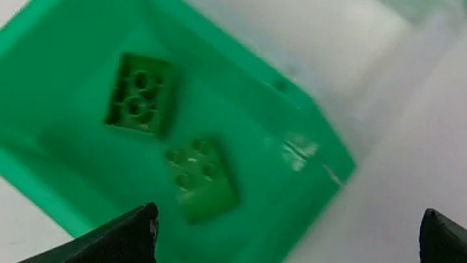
The side-to-side move that centers the gripper on the green brick at pixel (206, 192) is 0.053 metres to the left.
Moving straight along its axis, the tool tip reaches the level of the green brick at pixel (206, 192) after 0.082 metres.
In the pointing direction, the distance still to close between the jaws and the bright green plastic container at pixel (25, 103) is 0.111 metres.
The side of the gripper that the bright green plastic container at pixel (25, 103) is on is the left.
